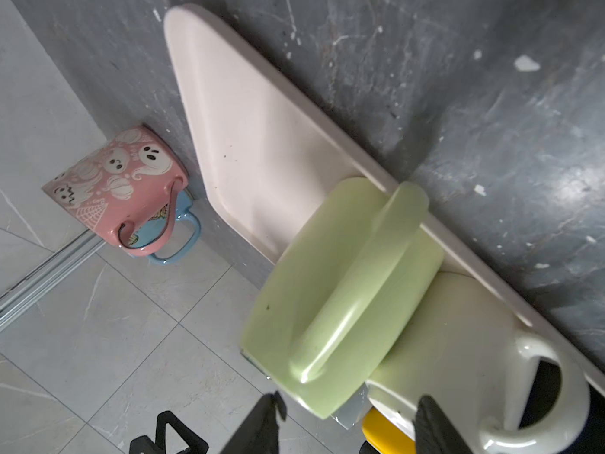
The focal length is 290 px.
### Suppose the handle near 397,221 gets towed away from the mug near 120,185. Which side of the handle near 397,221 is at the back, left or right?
Left.

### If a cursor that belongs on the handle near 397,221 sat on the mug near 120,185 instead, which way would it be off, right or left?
Left.

